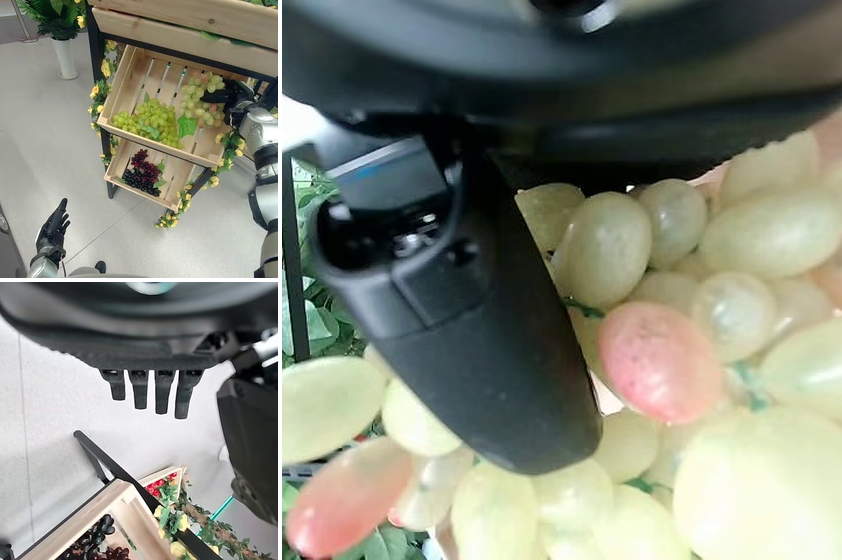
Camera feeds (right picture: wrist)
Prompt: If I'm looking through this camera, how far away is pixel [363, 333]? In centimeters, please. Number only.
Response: 6.3

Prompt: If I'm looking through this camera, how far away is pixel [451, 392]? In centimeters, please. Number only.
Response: 6.7

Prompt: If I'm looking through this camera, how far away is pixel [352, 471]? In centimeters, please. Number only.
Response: 9.3

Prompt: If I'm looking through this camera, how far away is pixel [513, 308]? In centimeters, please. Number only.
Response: 6.1

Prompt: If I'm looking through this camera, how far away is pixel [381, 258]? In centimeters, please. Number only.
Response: 5.7

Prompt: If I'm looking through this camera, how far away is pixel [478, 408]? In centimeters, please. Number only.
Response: 6.9

